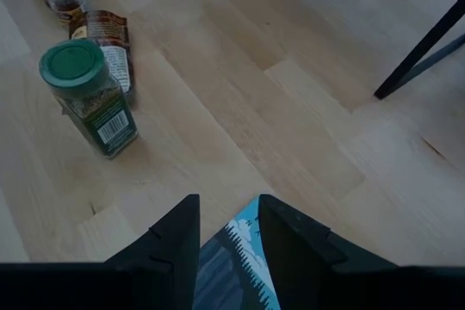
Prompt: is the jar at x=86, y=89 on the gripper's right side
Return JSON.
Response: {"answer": false}

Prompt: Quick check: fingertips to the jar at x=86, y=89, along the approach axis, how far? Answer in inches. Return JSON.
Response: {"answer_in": 4.1}

